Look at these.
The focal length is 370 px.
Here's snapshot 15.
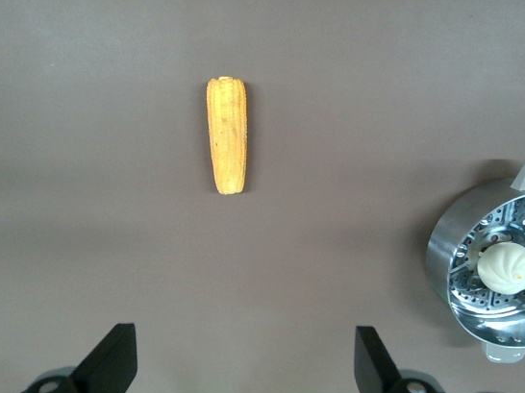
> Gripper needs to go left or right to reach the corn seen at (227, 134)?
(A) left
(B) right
A
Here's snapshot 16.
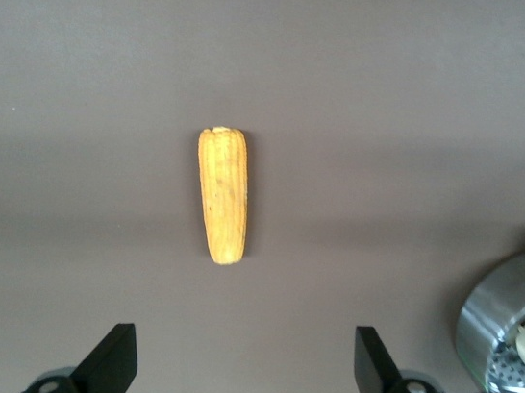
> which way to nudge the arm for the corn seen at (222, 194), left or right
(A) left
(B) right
A
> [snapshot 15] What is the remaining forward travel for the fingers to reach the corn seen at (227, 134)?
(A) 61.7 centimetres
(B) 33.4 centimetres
B
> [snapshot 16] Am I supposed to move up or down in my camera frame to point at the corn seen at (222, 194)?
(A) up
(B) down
A
